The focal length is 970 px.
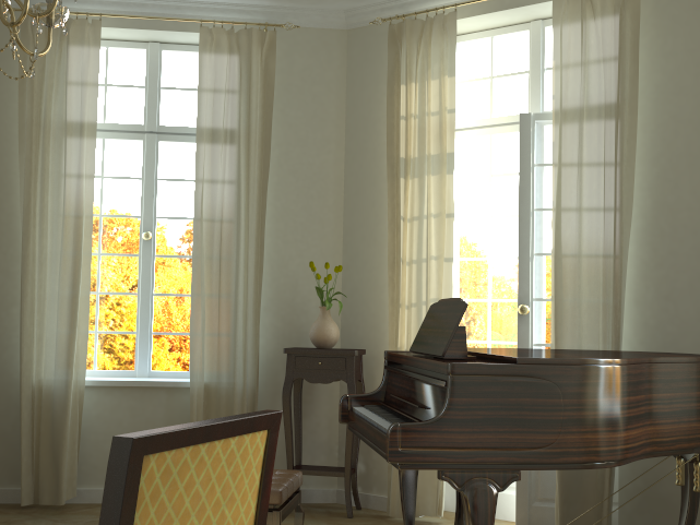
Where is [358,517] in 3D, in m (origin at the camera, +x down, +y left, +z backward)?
(1.71, -0.06, -6.51)

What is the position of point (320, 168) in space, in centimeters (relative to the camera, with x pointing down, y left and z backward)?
(-69, 22, -715)

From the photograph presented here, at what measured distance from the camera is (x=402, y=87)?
668 centimetres

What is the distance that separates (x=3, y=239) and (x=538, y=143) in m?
3.75

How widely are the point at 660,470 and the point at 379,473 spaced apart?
1.99 m

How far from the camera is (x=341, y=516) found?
257 inches

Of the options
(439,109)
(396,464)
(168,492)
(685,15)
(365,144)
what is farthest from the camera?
(365,144)

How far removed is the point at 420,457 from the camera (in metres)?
3.89

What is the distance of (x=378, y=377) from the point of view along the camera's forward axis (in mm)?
6871

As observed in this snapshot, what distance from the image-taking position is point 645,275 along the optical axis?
18.9 ft

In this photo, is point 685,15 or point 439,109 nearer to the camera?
point 685,15

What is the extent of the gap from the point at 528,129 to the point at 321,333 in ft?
6.38

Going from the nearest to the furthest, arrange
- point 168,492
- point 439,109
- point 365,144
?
1. point 168,492
2. point 439,109
3. point 365,144

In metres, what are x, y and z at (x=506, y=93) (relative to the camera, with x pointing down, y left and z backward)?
(-1.18, -1.09, -6.76)

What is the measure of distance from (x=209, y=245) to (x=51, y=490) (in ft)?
6.50

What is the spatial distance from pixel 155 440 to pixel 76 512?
494 cm

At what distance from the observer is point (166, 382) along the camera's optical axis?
685 cm

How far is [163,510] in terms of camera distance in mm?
1986

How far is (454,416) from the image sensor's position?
392 centimetres

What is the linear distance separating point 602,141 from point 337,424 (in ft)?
9.11

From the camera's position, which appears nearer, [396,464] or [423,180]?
[396,464]

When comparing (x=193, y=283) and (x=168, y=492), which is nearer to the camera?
(x=168, y=492)

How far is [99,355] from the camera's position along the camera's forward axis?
7.15m
